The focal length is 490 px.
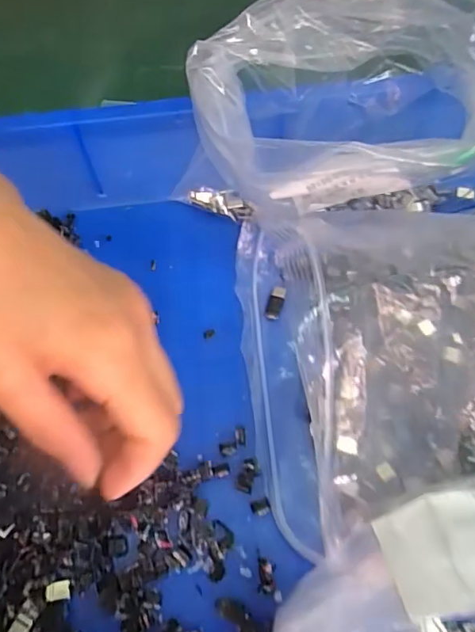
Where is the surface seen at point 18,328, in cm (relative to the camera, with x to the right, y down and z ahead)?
(-7.4, 0.3, 16.4)

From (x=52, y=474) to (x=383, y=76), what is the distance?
11.04 inches

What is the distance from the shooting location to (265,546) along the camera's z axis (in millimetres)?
241

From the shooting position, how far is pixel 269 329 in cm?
28.9

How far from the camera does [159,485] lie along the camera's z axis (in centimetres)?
24.7

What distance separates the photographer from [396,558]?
0.595 feet

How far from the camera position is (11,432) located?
0.788ft

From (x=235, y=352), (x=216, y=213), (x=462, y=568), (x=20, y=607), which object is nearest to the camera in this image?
(x=462, y=568)

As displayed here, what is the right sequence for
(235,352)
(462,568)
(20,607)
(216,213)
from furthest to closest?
(216,213) > (235,352) > (20,607) > (462,568)

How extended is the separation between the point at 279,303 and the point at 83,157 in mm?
156

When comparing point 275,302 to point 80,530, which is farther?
point 275,302

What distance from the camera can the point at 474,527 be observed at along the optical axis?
183 millimetres

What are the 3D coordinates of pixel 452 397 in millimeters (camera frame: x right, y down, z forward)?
(107, 39, 251)

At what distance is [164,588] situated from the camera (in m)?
0.23

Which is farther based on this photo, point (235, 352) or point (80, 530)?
point (235, 352)

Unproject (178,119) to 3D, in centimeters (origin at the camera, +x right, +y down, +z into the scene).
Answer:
(-3.6, -11.9, 28.0)

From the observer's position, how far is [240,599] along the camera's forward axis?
0.23m

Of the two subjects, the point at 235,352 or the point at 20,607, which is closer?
the point at 20,607

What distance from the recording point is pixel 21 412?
178 millimetres

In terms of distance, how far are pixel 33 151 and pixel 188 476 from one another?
0.700 feet

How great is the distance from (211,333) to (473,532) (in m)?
0.16

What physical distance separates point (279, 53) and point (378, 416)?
0.20 m

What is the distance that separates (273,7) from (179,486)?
0.816 ft
